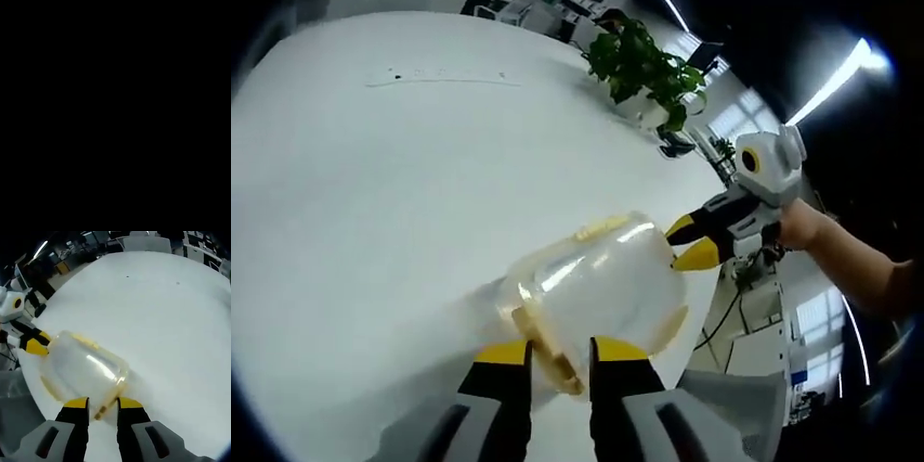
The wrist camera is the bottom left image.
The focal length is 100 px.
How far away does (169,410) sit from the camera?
0.14 m

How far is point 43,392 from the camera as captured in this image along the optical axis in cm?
22.6

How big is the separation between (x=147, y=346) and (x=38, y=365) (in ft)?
1.15

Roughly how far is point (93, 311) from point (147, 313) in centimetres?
16.8

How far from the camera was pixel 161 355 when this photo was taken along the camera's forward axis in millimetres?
199

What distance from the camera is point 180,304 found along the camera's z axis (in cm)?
24.1

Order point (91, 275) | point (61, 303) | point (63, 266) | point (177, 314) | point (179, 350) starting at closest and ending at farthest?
point (179, 350)
point (177, 314)
point (61, 303)
point (91, 275)
point (63, 266)

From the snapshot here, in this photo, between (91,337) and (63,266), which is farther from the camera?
(63,266)

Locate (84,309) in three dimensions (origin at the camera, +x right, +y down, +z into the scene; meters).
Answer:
(-0.105, -0.132, 0.334)

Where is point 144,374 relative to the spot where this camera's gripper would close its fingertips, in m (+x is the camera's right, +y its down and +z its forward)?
(0.064, -0.004, 0.064)

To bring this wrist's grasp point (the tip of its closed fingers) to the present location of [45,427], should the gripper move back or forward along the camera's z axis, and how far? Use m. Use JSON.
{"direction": "back", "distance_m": 0.089}

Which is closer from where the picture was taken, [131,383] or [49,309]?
[131,383]

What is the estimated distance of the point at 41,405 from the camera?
0.680 ft

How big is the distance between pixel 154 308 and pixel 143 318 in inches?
1.96

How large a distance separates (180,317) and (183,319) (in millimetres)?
11

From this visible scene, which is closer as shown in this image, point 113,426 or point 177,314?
point 113,426

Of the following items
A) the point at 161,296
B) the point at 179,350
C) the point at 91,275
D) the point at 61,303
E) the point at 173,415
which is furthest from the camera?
the point at 91,275

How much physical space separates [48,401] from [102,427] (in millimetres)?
168

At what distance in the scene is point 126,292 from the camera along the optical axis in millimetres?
321

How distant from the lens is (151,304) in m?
0.27

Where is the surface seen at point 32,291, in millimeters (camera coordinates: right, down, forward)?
(-550, -397, 456)

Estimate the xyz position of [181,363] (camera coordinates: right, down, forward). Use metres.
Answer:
(0.138, 0.033, 0.179)

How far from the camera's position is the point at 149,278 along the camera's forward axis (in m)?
0.33

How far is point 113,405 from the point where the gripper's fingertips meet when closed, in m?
0.07

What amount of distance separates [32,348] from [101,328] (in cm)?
17.9

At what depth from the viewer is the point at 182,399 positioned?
0.15 m

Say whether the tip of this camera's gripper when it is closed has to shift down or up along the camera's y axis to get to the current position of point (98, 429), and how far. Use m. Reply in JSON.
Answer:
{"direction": "down", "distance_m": 0.111}
